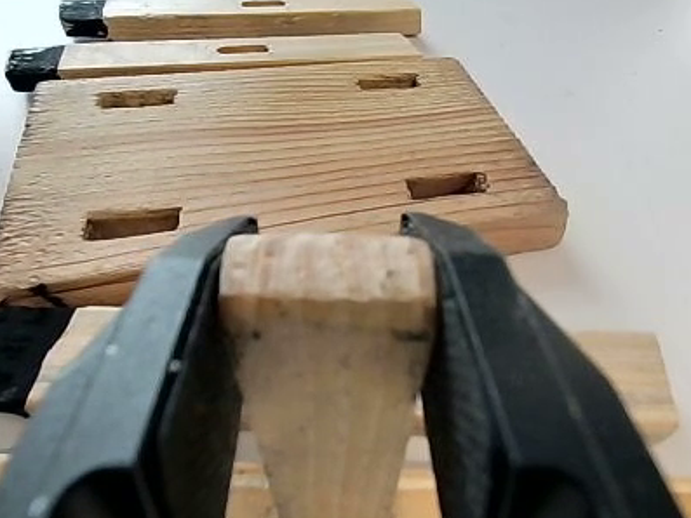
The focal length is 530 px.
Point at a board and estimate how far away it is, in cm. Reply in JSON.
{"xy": [136, 160], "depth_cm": 22.2}
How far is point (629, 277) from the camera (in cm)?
22.2
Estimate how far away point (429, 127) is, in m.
0.248
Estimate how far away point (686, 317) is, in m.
0.210
